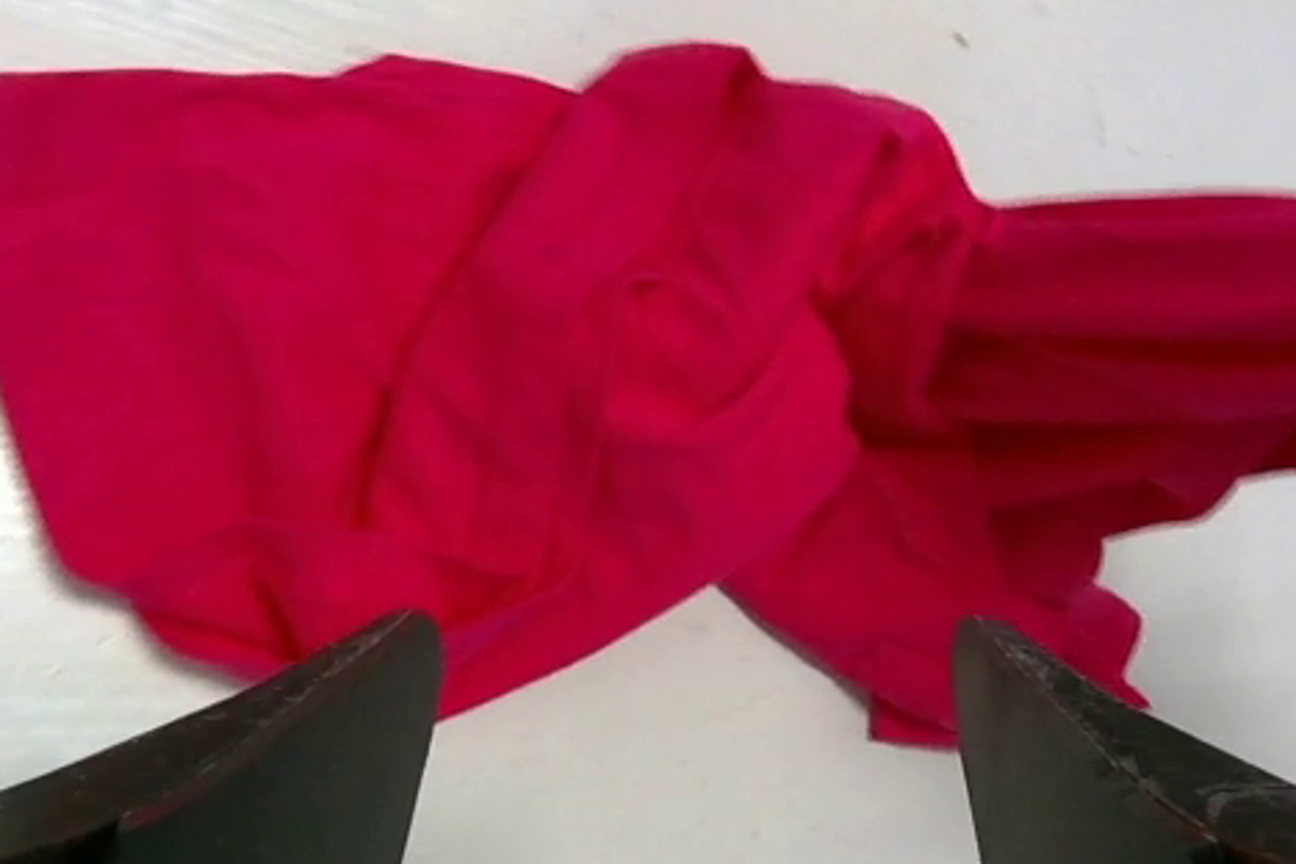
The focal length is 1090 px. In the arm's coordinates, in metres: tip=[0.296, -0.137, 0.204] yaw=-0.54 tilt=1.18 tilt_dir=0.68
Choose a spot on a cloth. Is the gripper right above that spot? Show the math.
Cloth: pixel (519, 358)
Spot straight below the gripper: (264, 667)
Offset right in the image ≈ 0.051 m
Offset up in the image ≈ 0.086 m
Image right, in the arm's axes = (cos(yaw), sin(yaw)) = (cos(-0.54), sin(-0.54)) = (0.858, -0.514)
Image up, in the arm's axes = (-sin(yaw), cos(yaw)) = (0.514, 0.858)
Move = offset right · image right + offset up · image up = 0.051 · (0.858, -0.514) + 0.086 · (0.514, 0.858) = (0.088, 0.048) m
Target = tip + move = (0.296, -0.137) + (0.088, 0.048) = (0.384, -0.089) m
Distance to move = √(0.088² + 0.048²) = 0.100 m
Lined up (within 0.02 m)? 0.100 ≥ 0.02, so no
